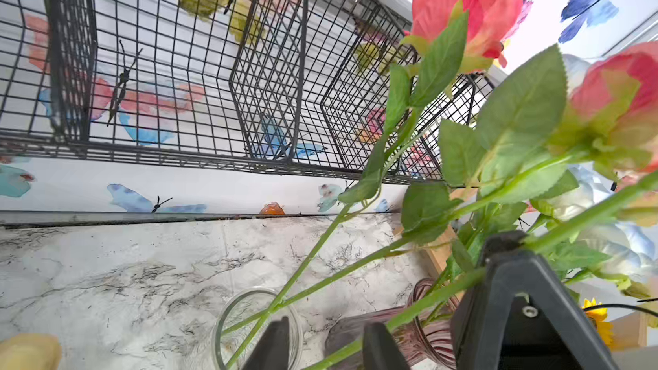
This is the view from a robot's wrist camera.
### If the end effector travels 30cm straight along where it's pointed, does it stop short of the purple vase seen at (x=422, y=342)? Reply YES or NO.
NO

### The purple vase seen at (x=422, y=342), left or right of the fingertips, and how much? (in cm) Reply in plain English.
From here, 10.9cm to the right.

